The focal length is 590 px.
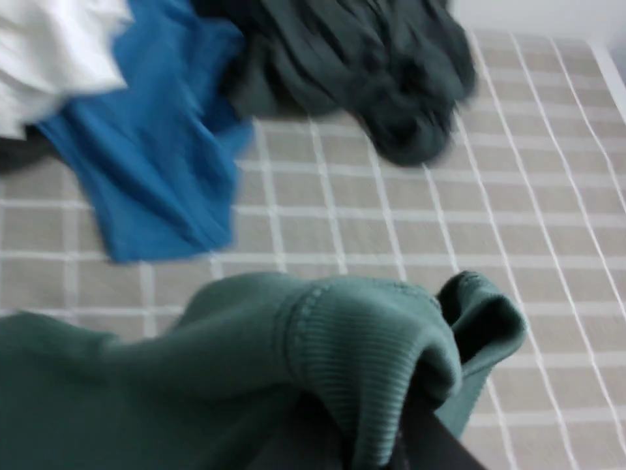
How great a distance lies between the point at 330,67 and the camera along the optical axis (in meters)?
0.440

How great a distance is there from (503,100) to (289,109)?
8.28 inches

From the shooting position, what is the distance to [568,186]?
52.2cm

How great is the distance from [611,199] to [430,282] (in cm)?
20.6

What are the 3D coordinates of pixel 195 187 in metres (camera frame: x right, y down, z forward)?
(-0.083, -0.033, 0.423)

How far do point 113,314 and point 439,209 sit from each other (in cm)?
26.2

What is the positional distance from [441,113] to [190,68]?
20.3 centimetres

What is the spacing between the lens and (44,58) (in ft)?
1.229

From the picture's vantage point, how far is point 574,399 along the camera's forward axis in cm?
42.5

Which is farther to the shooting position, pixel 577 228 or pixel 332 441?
pixel 577 228

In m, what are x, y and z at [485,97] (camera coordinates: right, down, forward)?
(0.162, -0.129, 0.554)

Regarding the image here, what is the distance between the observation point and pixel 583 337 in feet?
1.478

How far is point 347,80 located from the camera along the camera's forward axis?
454mm

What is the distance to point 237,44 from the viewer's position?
434 millimetres

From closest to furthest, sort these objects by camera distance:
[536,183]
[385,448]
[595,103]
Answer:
[385,448] → [536,183] → [595,103]

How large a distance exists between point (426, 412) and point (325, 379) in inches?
0.64

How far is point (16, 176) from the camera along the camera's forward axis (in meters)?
0.415

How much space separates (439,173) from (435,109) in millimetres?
54

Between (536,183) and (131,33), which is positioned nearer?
(131,33)

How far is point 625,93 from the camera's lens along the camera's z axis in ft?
1.963

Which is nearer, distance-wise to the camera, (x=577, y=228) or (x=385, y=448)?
(x=385, y=448)

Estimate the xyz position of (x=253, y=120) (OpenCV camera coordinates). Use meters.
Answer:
(-0.047, -0.091, 0.476)

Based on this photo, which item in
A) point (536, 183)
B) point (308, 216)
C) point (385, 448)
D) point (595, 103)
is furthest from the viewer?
point (595, 103)
